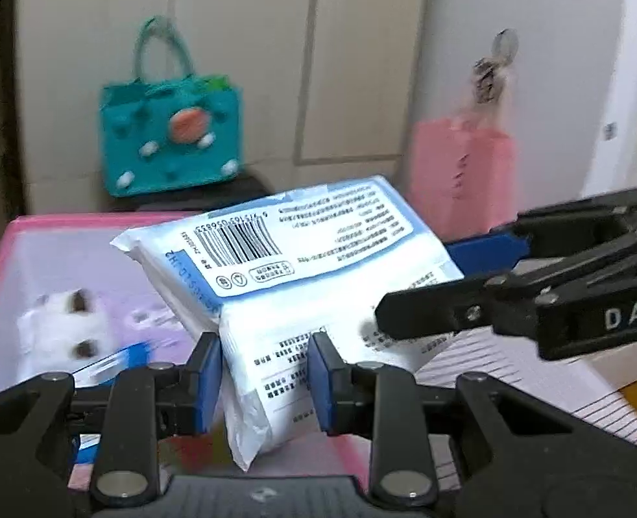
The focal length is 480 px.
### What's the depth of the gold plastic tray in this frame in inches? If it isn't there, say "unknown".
unknown

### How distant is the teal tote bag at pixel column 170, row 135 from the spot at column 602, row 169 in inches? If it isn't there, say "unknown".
34.9 inches

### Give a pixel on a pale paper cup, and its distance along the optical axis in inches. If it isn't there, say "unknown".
unknown

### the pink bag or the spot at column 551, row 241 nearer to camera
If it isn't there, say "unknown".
the spot at column 551, row 241

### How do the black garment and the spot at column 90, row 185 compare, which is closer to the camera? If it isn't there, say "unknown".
unknown

